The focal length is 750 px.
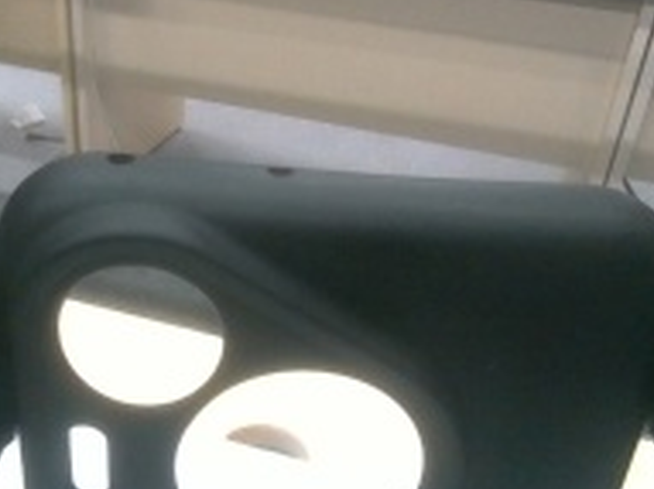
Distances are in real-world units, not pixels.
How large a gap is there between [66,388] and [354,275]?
35 mm

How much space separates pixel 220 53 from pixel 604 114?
79.3cm

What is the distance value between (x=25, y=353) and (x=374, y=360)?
0.128 feet

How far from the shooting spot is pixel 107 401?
0.08 meters

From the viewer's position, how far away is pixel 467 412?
8.8 cm

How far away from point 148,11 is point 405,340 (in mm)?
1620

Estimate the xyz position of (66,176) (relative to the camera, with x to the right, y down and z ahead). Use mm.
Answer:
(-29, -8, 80)

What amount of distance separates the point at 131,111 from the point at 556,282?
6.283 feet

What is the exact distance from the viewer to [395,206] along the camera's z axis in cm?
8.1

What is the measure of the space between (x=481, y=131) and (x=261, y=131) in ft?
2.93

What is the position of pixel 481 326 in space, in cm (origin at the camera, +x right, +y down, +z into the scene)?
(1.7, 0.9, 8.4)

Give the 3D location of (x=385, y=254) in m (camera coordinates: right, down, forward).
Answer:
(0.006, 0.001, 0.080)

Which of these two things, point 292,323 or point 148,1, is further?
point 148,1

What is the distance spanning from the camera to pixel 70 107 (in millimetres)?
1717

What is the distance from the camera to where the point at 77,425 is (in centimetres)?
8.5

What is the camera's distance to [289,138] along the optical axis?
2.25 meters

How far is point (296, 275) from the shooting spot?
8.0cm

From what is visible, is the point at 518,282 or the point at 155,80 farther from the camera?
the point at 155,80

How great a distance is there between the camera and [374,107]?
1.59 meters

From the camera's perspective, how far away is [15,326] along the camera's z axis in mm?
81
